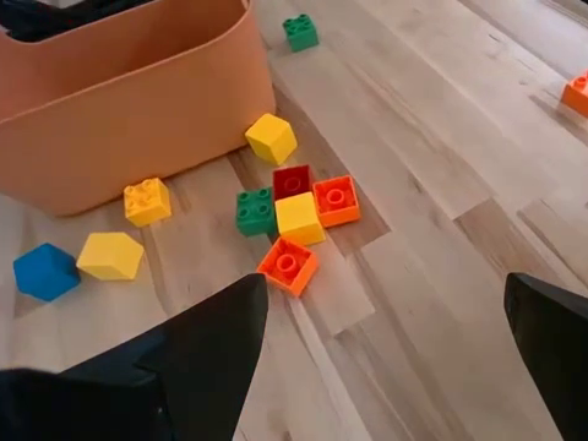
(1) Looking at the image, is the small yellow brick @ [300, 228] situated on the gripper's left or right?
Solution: For the small yellow brick @ [300, 228], it's left.
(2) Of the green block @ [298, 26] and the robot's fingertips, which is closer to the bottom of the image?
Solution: The robot's fingertips are nearer the bottom of the image than the green block @ [298, 26].
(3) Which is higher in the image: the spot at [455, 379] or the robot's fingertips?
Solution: In the image, the robot's fingertips appear higher than the spot at [455, 379].
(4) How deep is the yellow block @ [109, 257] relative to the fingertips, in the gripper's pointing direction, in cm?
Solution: Estimated 17.7 centimeters.
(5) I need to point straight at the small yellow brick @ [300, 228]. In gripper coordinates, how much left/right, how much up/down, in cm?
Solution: The gripper should go 5.0 centimeters to the left and 5.3 centimeters down.
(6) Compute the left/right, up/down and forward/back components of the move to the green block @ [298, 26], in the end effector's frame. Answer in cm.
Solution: The TCP reaches the green block @ [298, 26] after a tool-frame translation of 7.2 centimeters to the left, 10.3 centimeters up and 38.8 centimeters forward.
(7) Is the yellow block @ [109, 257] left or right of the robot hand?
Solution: Left, I think.
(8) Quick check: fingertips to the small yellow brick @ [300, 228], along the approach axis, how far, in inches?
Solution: 7.0 inches in the pointing direction.
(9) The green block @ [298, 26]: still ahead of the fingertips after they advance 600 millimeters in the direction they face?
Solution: No.
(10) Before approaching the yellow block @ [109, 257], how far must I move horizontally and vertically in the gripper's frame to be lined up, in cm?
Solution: The in-plane displacement from the gripper axis to the yellow block @ [109, 257] amounts to 19.8 centimeters to the left and 7.7 centimeters down.
